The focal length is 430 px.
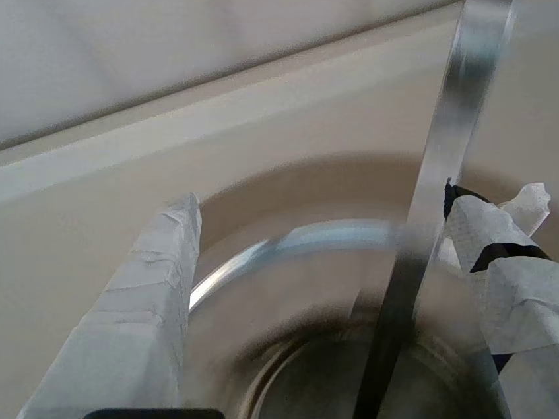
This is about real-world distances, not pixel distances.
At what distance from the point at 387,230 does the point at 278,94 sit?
107 millimetres

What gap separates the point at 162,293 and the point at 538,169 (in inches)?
8.71

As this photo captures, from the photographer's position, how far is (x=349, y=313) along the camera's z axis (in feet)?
0.705

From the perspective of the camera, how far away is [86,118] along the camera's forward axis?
278 millimetres

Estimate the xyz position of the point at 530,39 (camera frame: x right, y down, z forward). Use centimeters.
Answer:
(15.7, -10.6, 26.1)

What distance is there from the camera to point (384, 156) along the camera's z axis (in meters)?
0.246

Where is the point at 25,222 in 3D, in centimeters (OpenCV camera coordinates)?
(-16.6, 0.9, 28.0)

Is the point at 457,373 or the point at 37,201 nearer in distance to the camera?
the point at 457,373

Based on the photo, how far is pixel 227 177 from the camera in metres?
0.262

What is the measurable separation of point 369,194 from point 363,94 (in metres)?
0.072

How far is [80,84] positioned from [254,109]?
0.104 meters

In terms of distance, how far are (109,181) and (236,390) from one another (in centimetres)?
15.7

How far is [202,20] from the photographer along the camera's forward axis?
0.785ft

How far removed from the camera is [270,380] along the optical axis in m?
0.208

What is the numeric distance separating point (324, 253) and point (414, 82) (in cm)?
12.4

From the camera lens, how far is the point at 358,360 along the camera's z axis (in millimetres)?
204

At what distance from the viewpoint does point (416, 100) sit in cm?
25.9

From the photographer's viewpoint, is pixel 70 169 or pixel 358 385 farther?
pixel 70 169

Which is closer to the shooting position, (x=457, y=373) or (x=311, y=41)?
(x=457, y=373)

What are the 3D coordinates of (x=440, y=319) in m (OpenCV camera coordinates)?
(0.080, 0.055, 0.206)

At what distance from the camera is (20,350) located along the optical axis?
24.2cm
